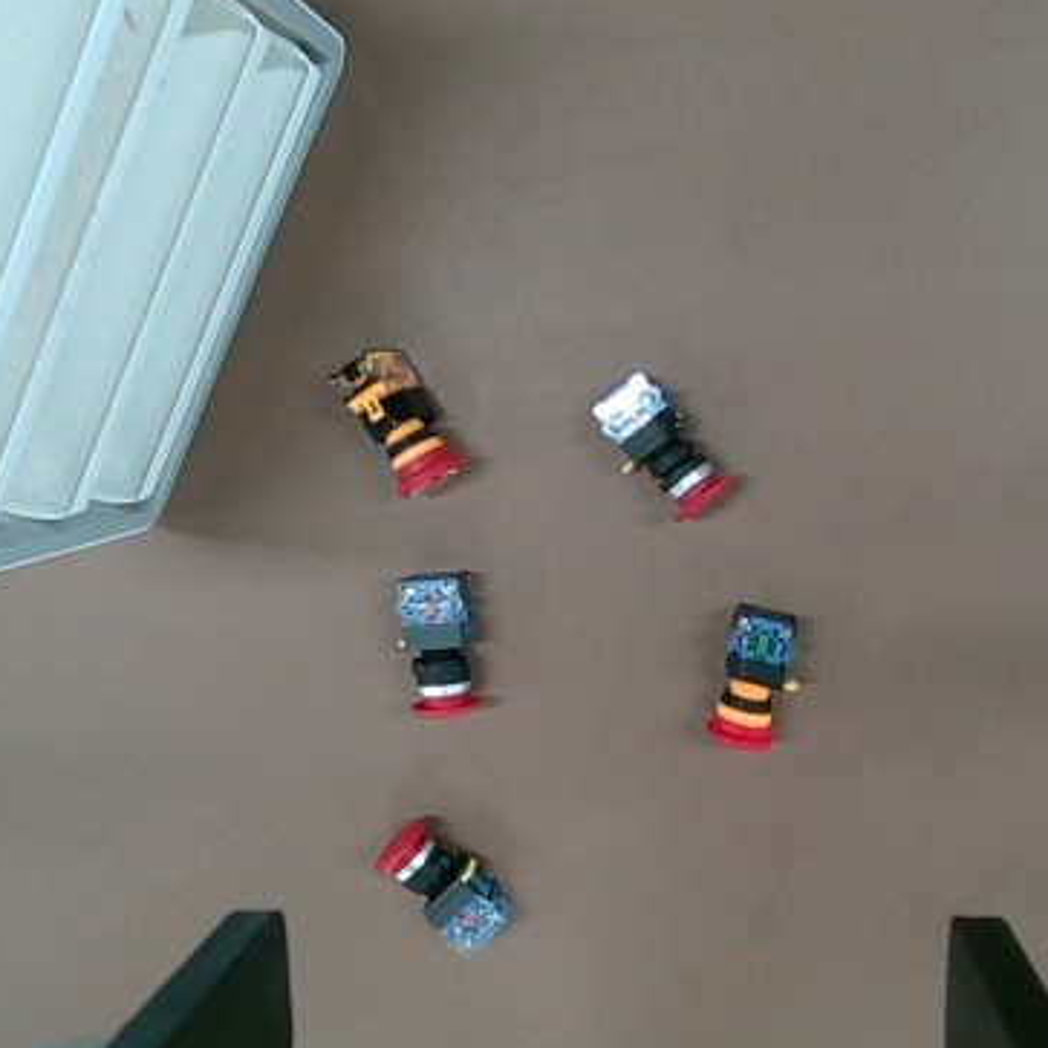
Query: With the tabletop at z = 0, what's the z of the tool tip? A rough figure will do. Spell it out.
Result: forty-seven centimetres
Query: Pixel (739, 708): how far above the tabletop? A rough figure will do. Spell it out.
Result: three centimetres
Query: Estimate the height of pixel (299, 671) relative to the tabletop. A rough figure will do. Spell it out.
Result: zero centimetres
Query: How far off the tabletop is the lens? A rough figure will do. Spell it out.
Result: sixty-two centimetres
